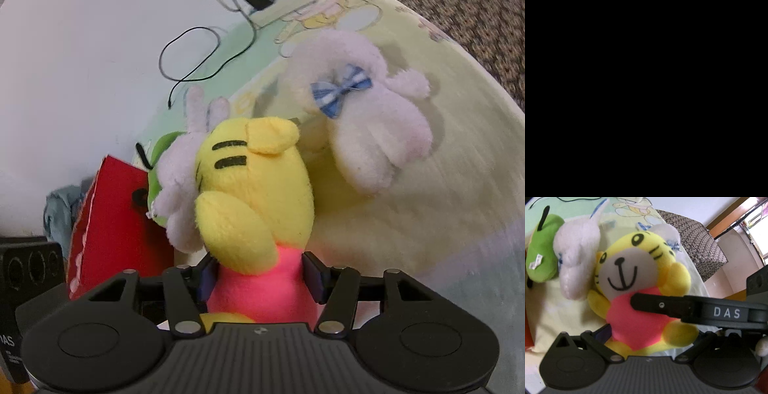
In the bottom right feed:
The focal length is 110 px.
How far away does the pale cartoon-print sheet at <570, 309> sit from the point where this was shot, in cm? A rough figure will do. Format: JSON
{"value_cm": 14}
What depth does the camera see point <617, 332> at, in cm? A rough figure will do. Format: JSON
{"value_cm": 13}
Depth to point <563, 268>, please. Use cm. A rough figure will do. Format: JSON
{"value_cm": 10}
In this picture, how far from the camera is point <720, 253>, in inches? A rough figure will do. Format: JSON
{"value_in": 31}
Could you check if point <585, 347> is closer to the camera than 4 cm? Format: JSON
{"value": false}
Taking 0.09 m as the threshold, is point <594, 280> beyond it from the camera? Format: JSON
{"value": true}
